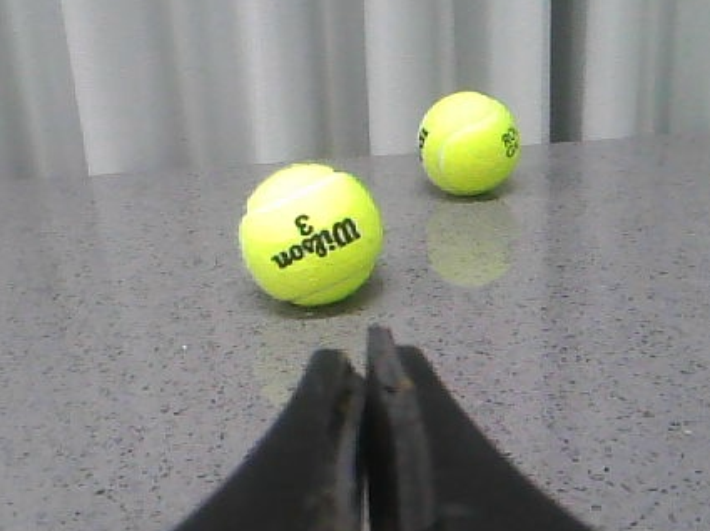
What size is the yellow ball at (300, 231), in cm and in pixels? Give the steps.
True size: about 6.5 cm
Opposite edges: (245, 212), (376, 258)
Size in pixels = sqrt((376 - 245)^2 + (258 - 212)^2) = 139 px
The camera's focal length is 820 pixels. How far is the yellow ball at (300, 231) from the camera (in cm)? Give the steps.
Distance from the camera = focal length * true size / size in pixels = 820 * 6.5 / 139 = 38.3 cm
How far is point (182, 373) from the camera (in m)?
0.345
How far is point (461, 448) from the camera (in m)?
0.088
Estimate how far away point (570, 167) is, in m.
0.600
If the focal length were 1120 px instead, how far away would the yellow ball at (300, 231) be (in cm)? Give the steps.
Distance from the camera = focal length * true size / size in pixels = 1120 * 6.5 / 139 = 52.4 cm
